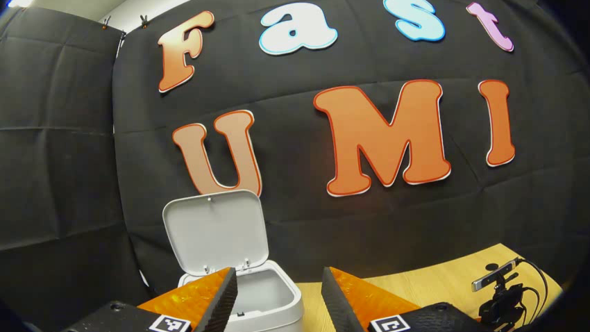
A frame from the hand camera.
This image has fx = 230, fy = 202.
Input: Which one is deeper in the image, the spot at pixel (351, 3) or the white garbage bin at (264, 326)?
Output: The spot at pixel (351, 3), it's more distant.
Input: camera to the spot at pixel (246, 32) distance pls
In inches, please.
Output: It's 25.5in away.
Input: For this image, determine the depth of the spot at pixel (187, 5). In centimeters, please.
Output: The camera is 68.6cm from the spot at pixel (187, 5).
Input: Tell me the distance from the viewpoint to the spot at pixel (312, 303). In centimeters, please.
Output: It's roughly 61.7cm from the lens.
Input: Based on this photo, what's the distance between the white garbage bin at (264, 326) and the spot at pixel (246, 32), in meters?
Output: About 0.933m, straight-line.
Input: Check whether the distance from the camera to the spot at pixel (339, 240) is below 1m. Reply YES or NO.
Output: YES
